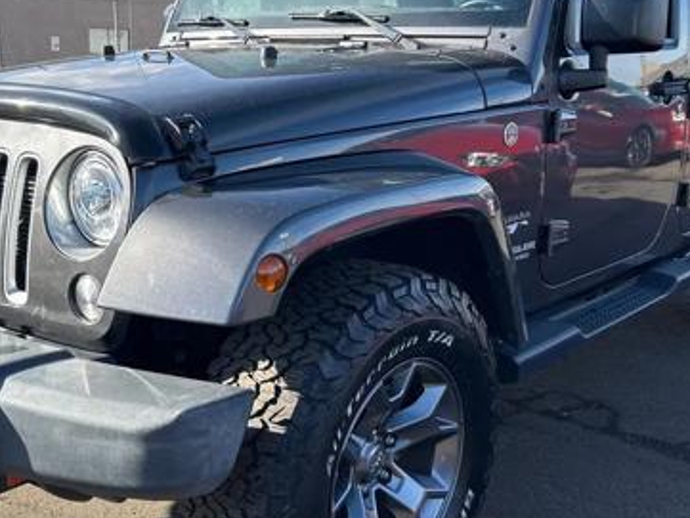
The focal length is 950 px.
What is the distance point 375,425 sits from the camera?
7.85 ft

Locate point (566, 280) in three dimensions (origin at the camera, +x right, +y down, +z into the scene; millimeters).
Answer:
(803, 76, 3474)

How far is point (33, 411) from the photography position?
186 centimetres

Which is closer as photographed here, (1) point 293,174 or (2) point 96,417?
(2) point 96,417

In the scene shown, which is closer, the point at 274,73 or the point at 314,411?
the point at 314,411

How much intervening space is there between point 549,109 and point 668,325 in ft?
9.18

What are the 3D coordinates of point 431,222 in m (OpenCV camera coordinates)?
(0.23, -0.10, 2.60)

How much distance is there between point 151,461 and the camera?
1.78 m

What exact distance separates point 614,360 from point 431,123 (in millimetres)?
2630

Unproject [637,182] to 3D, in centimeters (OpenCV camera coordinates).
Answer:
(114, -30, 376)

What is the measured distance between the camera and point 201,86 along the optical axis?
7.91 feet

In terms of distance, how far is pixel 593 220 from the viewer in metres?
3.50

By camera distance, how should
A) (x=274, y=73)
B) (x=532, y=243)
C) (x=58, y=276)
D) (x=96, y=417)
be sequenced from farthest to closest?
(x=532, y=243), (x=274, y=73), (x=58, y=276), (x=96, y=417)

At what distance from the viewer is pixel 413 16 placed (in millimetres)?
3208

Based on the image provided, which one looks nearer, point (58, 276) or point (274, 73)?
point (58, 276)

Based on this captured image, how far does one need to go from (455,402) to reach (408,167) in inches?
25.6

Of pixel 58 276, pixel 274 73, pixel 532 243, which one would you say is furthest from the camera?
pixel 532 243

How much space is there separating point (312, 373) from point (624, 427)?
235 cm

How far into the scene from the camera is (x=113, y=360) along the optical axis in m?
2.14

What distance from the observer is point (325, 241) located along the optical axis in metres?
2.09

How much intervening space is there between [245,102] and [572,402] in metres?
2.54

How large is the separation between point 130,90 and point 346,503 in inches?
45.7

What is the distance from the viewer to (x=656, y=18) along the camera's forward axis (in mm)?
3059
